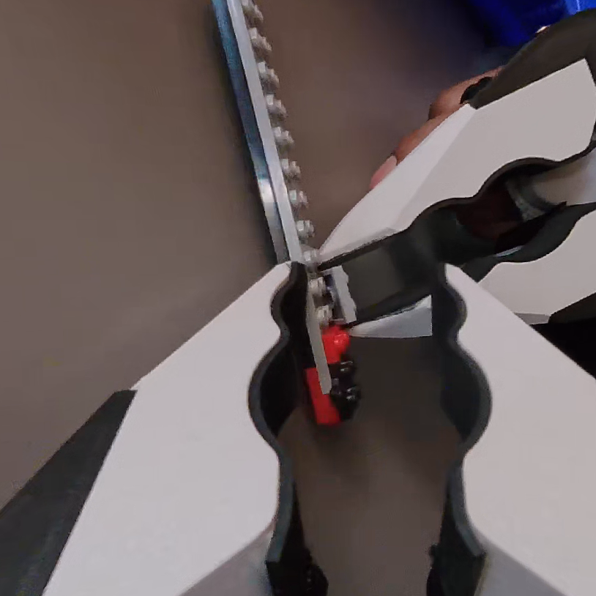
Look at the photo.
What's the depth to the point at (420,112)?
26.7 cm
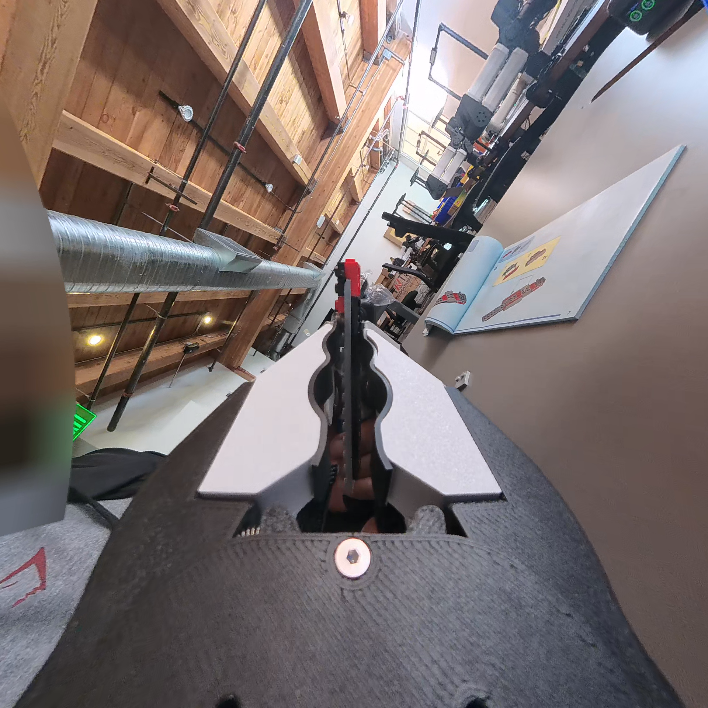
What's the depth to the point at (135,440)?
377.8 cm
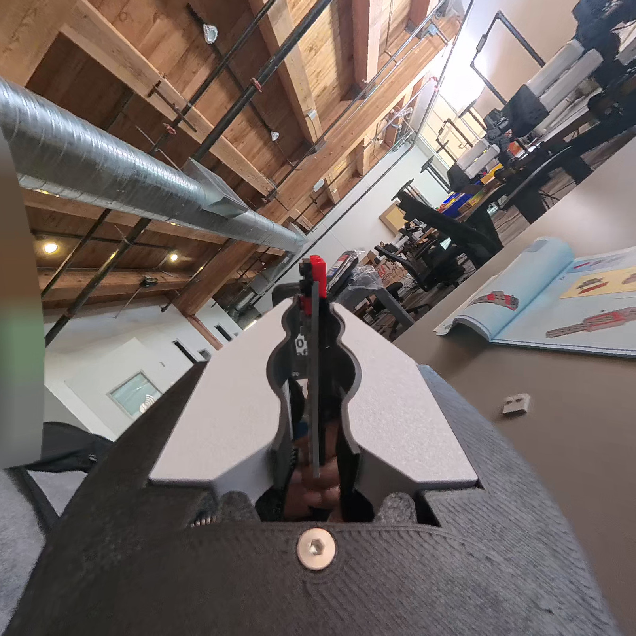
What's the depth to the point at (232,66)?
333.7 cm
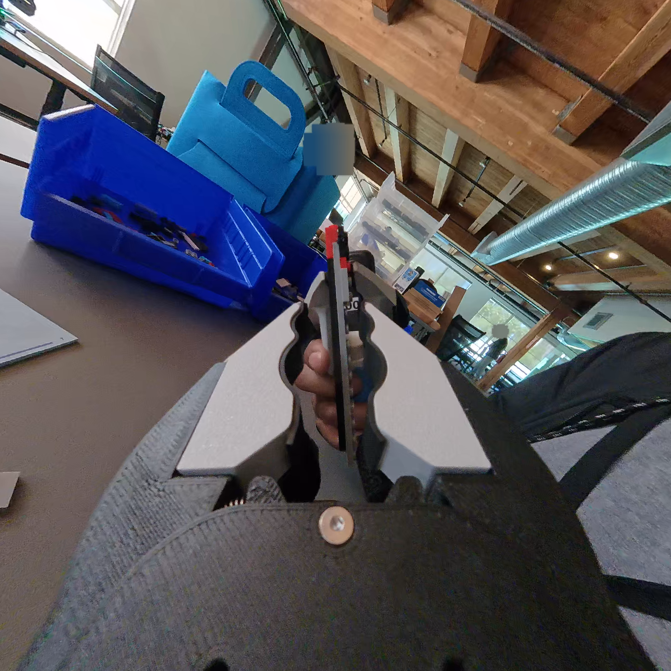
What's the depth to the point at (343,331)?
14.0 cm
